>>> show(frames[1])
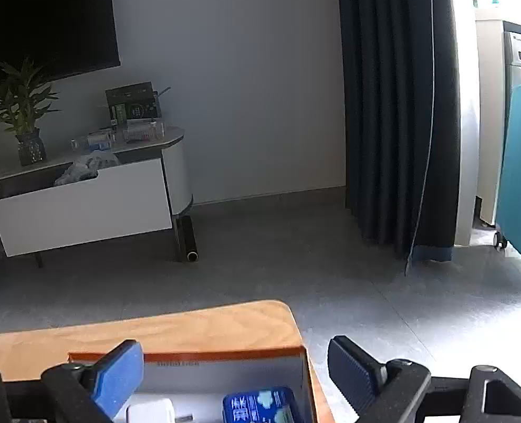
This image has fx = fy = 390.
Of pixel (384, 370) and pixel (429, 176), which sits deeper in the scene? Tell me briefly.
That's pixel (429, 176).

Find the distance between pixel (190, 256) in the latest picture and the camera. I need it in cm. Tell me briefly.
Approximately 131.2 centimeters.

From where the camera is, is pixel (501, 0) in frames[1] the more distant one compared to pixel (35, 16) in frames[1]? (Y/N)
Y.

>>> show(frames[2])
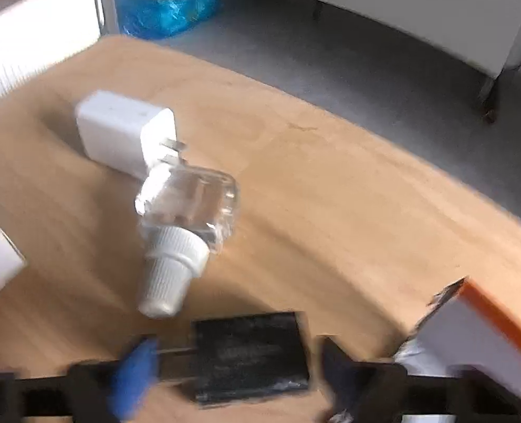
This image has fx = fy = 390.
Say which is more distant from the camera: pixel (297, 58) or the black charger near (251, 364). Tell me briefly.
Farther: pixel (297, 58)

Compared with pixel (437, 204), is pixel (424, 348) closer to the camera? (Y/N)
Y.

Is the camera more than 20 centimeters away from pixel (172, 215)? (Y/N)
N.

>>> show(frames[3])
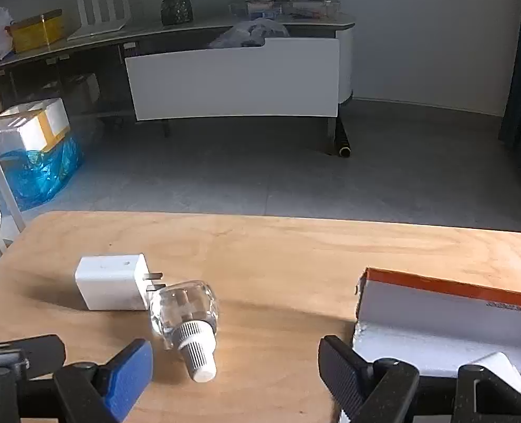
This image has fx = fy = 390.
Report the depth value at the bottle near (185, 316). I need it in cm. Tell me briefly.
That's 23.0 centimeters.

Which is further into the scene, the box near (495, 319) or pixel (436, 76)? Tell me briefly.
Pixel (436, 76).

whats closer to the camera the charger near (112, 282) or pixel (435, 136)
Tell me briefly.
The charger near (112, 282), by the look of it.

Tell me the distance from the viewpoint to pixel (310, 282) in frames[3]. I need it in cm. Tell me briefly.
It's roughly 28.4 centimeters from the lens.

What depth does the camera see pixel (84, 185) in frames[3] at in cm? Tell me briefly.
Maybe 112.4 centimeters.

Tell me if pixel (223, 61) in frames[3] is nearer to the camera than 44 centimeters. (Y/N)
N.

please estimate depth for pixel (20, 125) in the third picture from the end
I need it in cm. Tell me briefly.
Pixel (20, 125) in the third picture from the end sits about 111.8 centimeters away.

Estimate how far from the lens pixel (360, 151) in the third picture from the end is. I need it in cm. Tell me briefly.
I'd estimate 137.0 centimeters.

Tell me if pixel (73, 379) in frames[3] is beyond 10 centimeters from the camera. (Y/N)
N.

